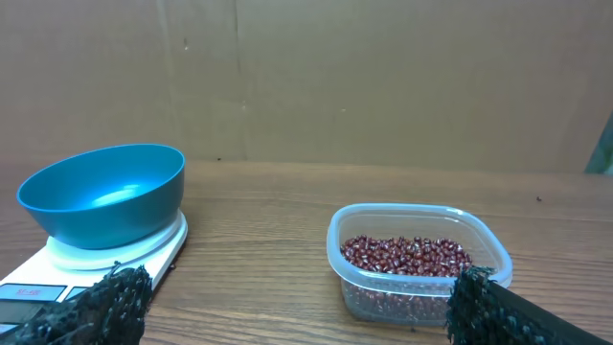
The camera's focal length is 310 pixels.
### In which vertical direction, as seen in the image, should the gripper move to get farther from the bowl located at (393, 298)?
Up

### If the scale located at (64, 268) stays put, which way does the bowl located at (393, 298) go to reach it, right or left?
Left

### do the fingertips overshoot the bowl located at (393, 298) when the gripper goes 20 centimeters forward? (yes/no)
Yes

